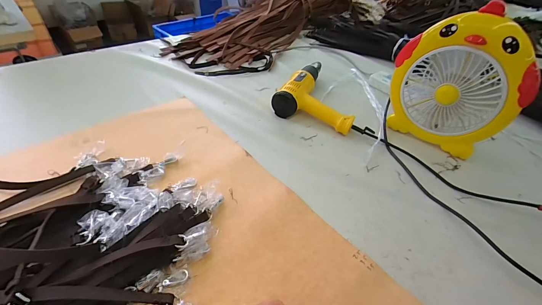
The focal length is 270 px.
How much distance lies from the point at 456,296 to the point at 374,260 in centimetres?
11.6

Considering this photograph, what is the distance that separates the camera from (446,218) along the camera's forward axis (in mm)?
483

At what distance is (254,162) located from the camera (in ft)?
1.864

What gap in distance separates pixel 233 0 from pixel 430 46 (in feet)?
5.908

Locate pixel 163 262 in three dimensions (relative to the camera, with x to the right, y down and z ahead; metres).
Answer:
(-0.148, 0.151, 0.379)

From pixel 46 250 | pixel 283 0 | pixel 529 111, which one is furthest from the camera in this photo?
pixel 283 0

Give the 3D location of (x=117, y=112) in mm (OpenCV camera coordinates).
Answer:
(-385, -100, 688)

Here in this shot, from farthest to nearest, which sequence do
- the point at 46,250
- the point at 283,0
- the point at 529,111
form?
the point at 283,0 > the point at 529,111 > the point at 46,250

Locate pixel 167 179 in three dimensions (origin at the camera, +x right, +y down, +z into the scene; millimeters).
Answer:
(-197, 52, 523)

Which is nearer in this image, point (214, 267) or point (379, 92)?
point (214, 267)

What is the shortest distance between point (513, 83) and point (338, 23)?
2.479ft

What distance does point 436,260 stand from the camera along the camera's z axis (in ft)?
1.390

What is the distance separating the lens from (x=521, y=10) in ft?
5.566

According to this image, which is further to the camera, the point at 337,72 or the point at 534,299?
the point at 337,72

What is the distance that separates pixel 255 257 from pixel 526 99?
53.7 cm

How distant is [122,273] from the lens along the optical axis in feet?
1.153

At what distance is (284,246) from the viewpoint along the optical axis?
42.7cm

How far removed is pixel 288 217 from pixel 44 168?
1.542ft

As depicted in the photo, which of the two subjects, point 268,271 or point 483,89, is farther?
point 483,89

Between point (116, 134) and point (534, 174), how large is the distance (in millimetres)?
918

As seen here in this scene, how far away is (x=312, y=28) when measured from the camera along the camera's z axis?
1.142 metres

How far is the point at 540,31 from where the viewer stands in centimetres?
132.3

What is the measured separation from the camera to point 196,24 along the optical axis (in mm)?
1883
